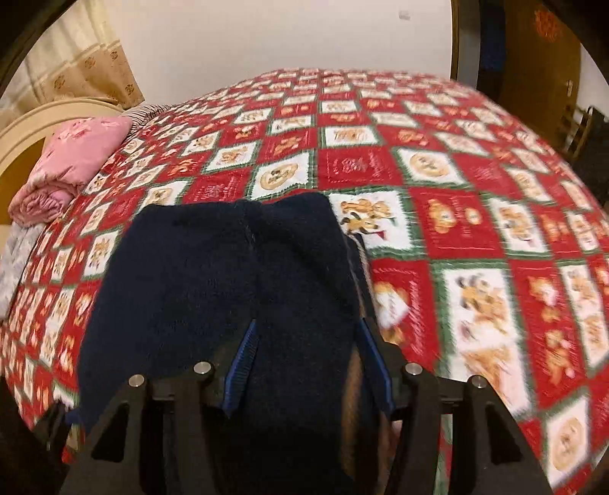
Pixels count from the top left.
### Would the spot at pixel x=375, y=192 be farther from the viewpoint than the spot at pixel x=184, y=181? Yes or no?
No.

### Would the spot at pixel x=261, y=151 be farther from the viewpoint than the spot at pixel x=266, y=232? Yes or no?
Yes.

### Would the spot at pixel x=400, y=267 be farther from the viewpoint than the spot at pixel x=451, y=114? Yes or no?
No.

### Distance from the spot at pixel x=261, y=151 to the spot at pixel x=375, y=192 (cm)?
My estimate is 20.8 cm.

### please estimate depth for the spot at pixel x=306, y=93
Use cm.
It's about 54.4 cm away.

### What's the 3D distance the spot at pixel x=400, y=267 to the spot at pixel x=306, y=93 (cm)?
They're about 61.4 cm apart.

